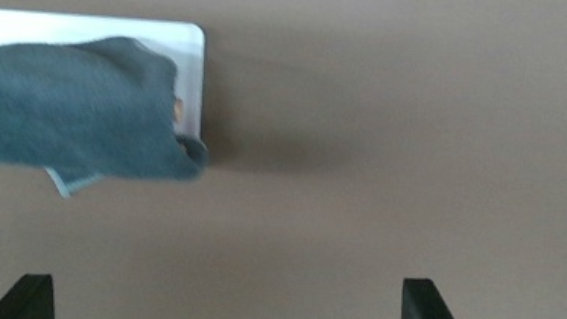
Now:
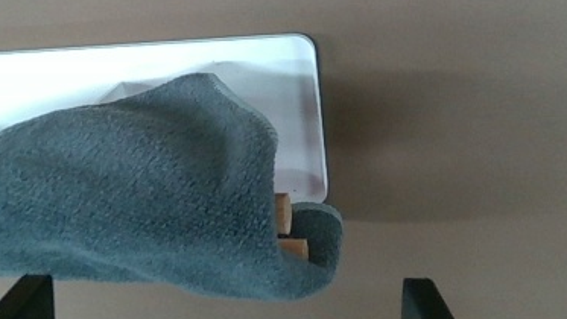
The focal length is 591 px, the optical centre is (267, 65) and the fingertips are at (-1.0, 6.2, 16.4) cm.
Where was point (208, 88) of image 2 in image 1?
[130, 45]
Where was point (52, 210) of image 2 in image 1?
[26, 92]
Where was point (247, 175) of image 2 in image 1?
[159, 85]
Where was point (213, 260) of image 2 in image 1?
[129, 137]
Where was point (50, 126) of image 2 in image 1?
[18, 49]
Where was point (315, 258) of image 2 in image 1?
[191, 156]
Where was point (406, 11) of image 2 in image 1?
[269, 19]
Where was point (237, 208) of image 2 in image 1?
[152, 102]
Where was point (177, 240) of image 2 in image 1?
[109, 118]
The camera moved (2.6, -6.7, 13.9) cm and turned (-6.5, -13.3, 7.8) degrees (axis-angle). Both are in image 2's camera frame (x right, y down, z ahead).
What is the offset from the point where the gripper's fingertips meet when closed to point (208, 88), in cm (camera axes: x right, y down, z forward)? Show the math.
Same point in image 1: (130, 45)
Lens distortion: small
Without the rotation = (130, 45) rotated by (6.5, 13.3, -7.8) degrees = (263, -12)
Disparity in y = -12 − 88 = -100 px
Pixels from centre = -12 − 65 = -77 px
Depth = (focal length × move down − pixels from centre × move ahead) / disparity = (591 × (-6.7) − (-77) × 13.9) / (-100) = (-3959.7 − (-1070.3)) / (-100) = -2889.4 / (-100) = 28.9 cm
Right of the camera = (x − centre x) × depth / focal length = (208 − 267) × 28.9 / 591 = -2.9 cm
Down from the camera = (y − centre y) × depth / focal length = (88 − 65) × 28.9 / 591 = 1.1 cm
Offset = (right, down, depth) − fingertips = (-2.9, 1.1, 28.9) − (-1.0, 6.2, 16.4) = (-1.9, -5.1, 12.5) cm
Would the fingertips close on that exact spot? no
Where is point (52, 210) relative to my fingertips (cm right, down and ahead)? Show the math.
Same point in image 1: (26, 92)
Lens distortion: small
Without the rotation = (26, 92) rotated by (6.5, 13.3, -7.8) degrees = (176, 47)
Disparity in y = 47 − 210 = -163 px
Pixels from centre = 47 − 65 = -18 px
Depth = (focal length × move down − pixels from centre × move ahead) / disparity = (591 × (-6.7) − (-18) × 13.9) / (-163) = (-3959.7 − (-250.2)) / (-163) = -3709.5 / (-163) = 22.8 cm
Right of the camera = (x − centre x) × depth / focal length = (52 − 267) × 22.8 / 591 = -8.3 cm
Down from the camera = (y − centre y) × depth / focal length = (210 − 65) × 22.8 / 591 = 5.6 cm
Offset = (right, down, depth) − fingertips = (-8.3, 5.6, 22.8) − (-1.0, 6.2, 16.4) = (-7.3, -0.6, 6.4) cm
Would the fingertips close on that exact spot? no
